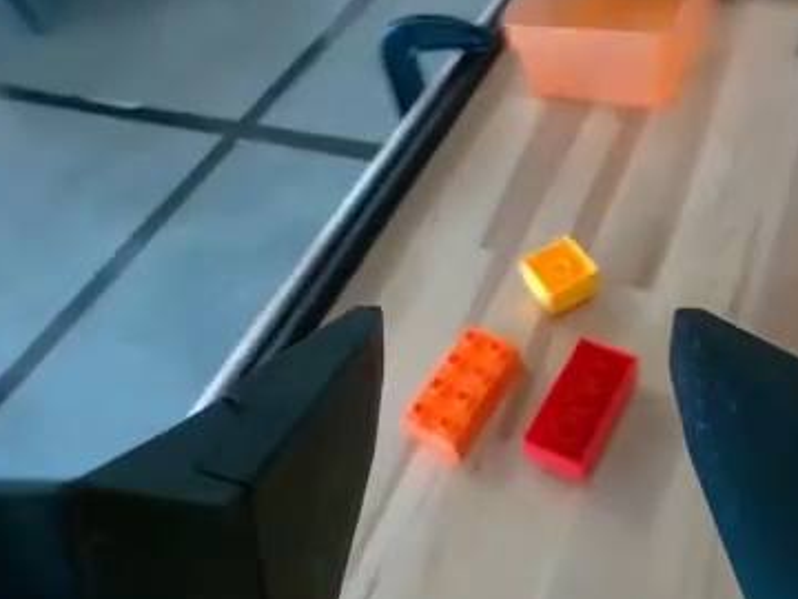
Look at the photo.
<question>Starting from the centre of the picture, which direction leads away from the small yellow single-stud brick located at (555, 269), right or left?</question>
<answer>Left.</answer>
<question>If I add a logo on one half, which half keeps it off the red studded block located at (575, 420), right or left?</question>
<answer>Left.</answer>
